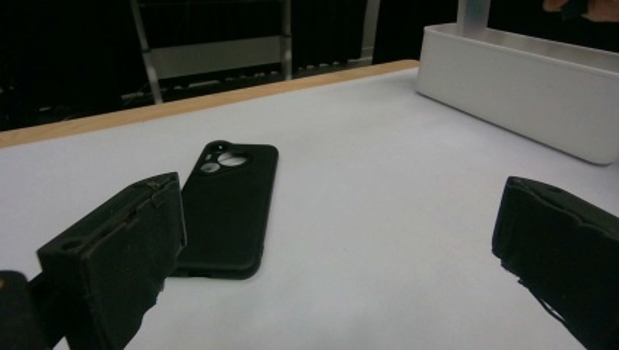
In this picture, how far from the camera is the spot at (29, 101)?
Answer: Approximately 1585 millimetres
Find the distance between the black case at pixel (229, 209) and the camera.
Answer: Approximately 252 millimetres
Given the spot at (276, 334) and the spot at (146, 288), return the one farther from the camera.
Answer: The spot at (276, 334)
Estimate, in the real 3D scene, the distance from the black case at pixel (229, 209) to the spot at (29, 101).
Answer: Approximately 1936 millimetres
